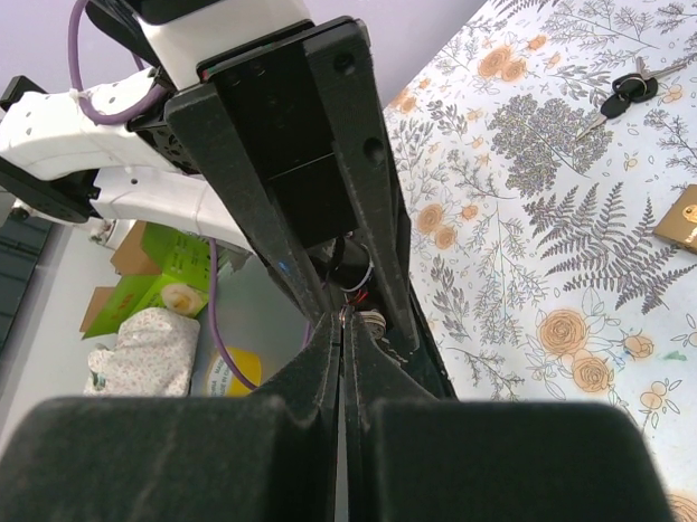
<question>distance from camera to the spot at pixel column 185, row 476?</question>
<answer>1.2 inches from the camera.</answer>
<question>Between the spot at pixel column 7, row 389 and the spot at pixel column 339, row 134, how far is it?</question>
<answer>~96.9 inches</answer>
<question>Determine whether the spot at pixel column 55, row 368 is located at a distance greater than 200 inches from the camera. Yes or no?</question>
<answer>no</answer>
